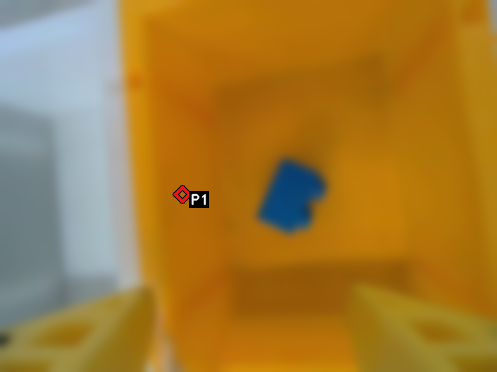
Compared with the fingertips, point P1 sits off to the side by 0.03 metres to the left.
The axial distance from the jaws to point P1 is 0.05 metres.
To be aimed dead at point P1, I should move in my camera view up.
